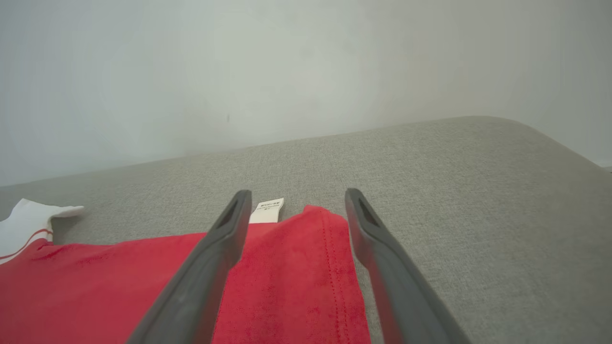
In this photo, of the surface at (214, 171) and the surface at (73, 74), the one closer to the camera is the surface at (214, 171).
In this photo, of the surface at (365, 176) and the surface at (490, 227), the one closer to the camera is the surface at (490, 227).
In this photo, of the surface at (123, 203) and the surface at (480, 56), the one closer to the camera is the surface at (123, 203).
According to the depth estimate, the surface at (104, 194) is 29 cm from the camera.
